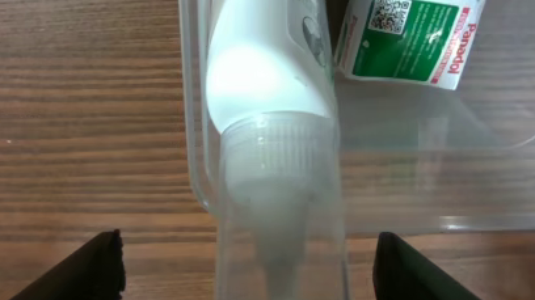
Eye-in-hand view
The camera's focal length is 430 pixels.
**Left or right: which way must the jaws travel to line up with the container seen at (529, 150)?**
right

**How far to go forward till I'm level with the container seen at (529, 150)? Don't use digits.**
thirteen centimetres

